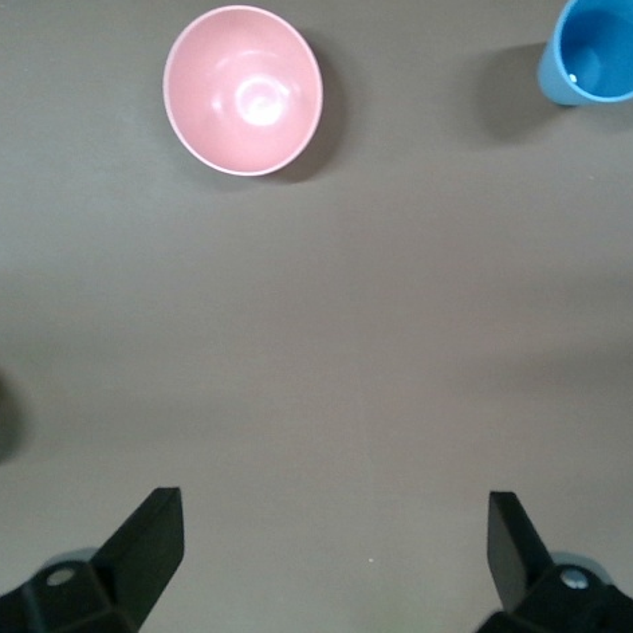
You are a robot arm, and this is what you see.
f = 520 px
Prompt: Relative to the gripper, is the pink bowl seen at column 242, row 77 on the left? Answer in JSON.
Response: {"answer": true}

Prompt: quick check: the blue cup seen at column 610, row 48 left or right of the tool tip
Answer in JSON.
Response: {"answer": "right"}

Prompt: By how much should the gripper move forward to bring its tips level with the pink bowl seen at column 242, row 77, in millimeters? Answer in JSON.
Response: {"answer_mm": 340}

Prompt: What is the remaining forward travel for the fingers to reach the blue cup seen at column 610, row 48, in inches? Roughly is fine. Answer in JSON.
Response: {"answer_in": 12}

